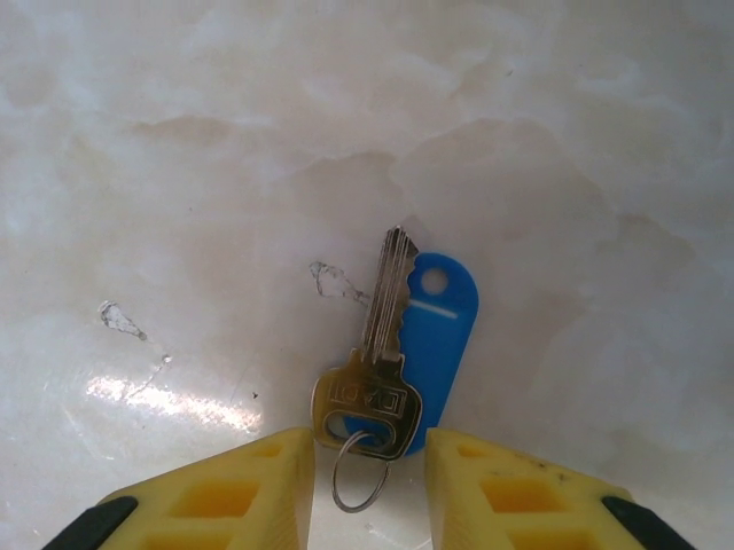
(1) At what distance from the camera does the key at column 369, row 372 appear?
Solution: 0.102 m.
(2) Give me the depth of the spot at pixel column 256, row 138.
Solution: 0.099 m.
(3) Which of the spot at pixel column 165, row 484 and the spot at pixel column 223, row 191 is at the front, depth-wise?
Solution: The spot at pixel column 165, row 484.
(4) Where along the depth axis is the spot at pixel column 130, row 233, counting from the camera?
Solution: 0.103 m.
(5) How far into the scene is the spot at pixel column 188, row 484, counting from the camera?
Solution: 0.069 m.
